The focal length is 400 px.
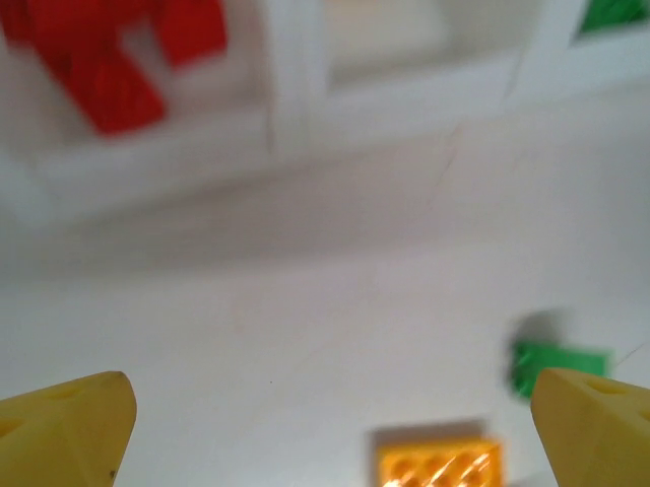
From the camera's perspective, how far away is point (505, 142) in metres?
0.23

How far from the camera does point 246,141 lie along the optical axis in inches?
6.57

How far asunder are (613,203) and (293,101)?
0.689 feet

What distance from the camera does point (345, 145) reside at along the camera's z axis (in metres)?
0.19

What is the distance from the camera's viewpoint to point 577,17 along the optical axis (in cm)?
17.4

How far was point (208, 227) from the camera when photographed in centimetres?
20.0

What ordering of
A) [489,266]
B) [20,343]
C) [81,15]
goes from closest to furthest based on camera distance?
[81,15] → [20,343] → [489,266]

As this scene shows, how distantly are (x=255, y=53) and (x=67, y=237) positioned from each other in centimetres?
13.3

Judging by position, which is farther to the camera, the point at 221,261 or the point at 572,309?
the point at 572,309

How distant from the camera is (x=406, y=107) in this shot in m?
0.18

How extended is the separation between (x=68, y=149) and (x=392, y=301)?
0.18m

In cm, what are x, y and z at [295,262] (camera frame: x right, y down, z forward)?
(-1.6, 1.0, 20.6)

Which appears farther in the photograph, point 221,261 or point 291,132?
point 221,261

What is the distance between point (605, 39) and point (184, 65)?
218mm

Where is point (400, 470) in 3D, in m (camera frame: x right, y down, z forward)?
(0.037, 0.111, 0.193)

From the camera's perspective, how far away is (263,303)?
20.1 cm

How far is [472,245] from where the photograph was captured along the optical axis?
0.22 metres

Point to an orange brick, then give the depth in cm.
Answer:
(439,462), 19.4 cm
